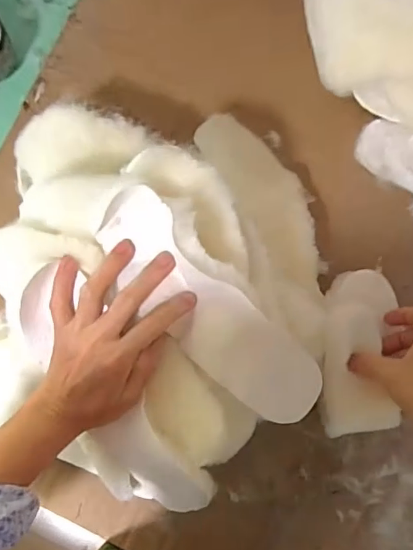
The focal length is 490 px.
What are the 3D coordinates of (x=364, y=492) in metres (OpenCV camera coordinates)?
(0.156, 0.216, 0.463)

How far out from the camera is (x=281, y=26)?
579 mm

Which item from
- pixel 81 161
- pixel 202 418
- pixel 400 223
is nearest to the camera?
pixel 202 418

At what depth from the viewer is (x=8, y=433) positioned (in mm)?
361

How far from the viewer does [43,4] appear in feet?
1.853

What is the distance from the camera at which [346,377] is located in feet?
1.476

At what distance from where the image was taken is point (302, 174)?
0.519 meters

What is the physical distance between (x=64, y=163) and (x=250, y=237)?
0.557 ft

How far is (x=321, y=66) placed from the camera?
1.685 ft

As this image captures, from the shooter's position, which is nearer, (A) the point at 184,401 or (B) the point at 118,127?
(A) the point at 184,401

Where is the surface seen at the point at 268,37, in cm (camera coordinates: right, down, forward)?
(6.5, -24.6, 57.9)

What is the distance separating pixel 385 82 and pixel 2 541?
50.8cm

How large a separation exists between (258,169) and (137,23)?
218mm

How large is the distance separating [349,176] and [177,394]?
0.297 meters

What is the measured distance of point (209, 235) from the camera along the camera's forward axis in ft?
1.268

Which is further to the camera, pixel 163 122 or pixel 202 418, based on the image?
pixel 163 122

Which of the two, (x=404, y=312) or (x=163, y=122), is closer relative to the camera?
(x=404, y=312)

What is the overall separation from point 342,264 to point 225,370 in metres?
0.210

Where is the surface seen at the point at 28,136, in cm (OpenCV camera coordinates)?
(-15.8, -11.7, 45.7)

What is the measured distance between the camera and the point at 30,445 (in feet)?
1.170

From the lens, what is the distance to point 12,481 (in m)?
0.345

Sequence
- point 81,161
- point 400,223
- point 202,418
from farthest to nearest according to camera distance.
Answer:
point 400,223
point 81,161
point 202,418

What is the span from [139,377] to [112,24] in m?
0.377
